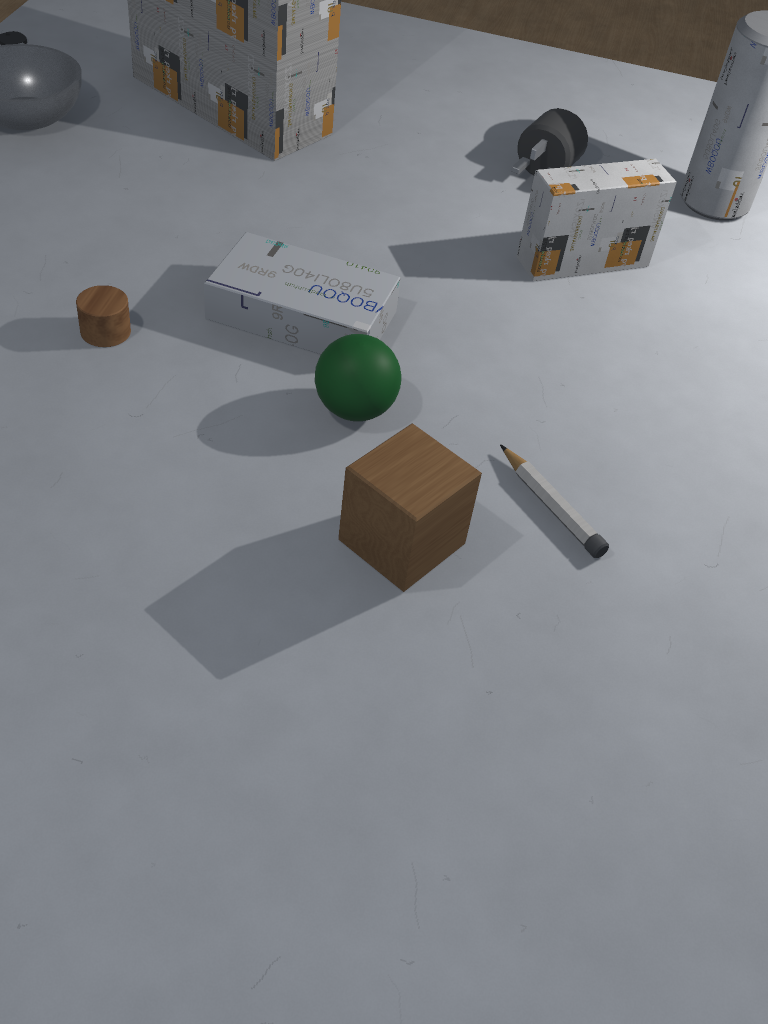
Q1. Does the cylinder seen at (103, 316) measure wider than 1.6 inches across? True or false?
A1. False.

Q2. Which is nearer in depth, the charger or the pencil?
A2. Closer: the pencil

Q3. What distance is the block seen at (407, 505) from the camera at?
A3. Roughly 19.7 inches from the viewpoint.

